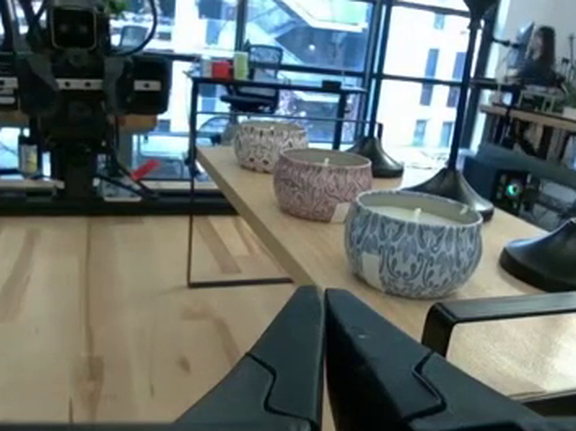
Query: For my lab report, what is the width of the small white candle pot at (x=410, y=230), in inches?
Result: 2.3 inches
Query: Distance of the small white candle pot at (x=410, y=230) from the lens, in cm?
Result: 22.0 centimetres
